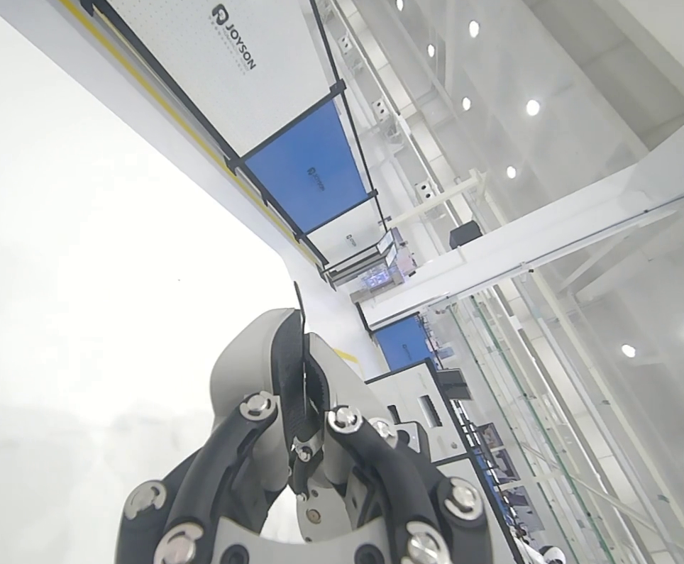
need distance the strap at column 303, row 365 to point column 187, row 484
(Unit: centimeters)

5.8 centimeters

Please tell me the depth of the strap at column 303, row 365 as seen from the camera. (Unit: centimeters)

11.6 centimeters

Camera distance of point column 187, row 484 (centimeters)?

6.3 centimeters

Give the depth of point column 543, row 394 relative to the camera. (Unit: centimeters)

467.9 centimeters

